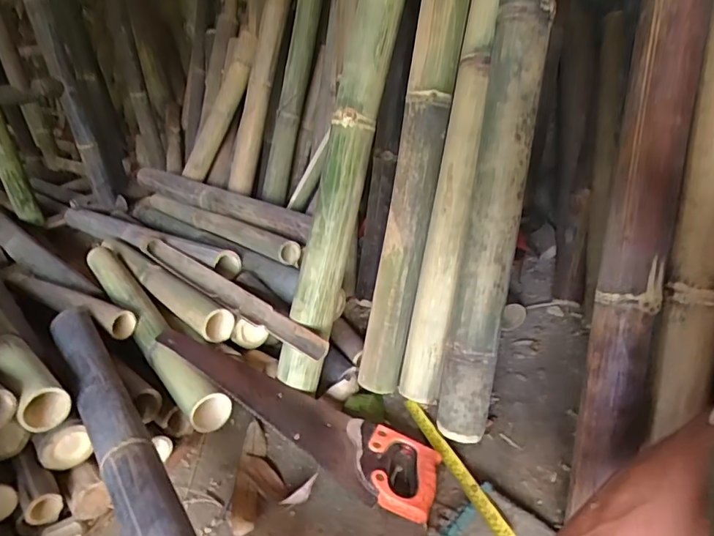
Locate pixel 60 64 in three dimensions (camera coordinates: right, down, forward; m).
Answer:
(-0.923, -0.632, 1.594)

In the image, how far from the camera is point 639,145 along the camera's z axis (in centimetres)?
56.0

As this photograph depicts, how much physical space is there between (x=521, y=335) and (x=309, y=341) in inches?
17.60

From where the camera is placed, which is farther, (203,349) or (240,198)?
(240,198)

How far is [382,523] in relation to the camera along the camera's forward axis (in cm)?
67.8

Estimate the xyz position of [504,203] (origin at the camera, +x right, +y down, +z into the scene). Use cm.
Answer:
(20.2, -8.9, 70.2)

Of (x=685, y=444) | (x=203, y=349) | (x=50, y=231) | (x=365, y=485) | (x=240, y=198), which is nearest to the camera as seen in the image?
(x=685, y=444)

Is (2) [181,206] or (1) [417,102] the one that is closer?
(1) [417,102]

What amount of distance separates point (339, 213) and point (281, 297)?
26.4cm

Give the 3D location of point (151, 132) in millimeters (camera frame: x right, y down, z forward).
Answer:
(-772, -511, 1928)

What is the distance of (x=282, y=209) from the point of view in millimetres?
1164

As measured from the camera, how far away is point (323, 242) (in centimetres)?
79.3

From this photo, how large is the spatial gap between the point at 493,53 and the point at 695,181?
320mm

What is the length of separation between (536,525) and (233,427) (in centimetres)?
49.2

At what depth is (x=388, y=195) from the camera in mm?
1060

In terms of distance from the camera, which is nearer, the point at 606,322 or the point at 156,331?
the point at 606,322

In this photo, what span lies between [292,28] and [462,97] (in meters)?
0.85

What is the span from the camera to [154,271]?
106.5cm

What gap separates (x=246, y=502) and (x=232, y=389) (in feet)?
0.53

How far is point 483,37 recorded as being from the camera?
28.27 inches

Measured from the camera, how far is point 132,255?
1.19 meters

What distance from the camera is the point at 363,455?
71.2 cm

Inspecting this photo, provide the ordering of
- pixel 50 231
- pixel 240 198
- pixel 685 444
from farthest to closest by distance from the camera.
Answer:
pixel 50 231
pixel 240 198
pixel 685 444
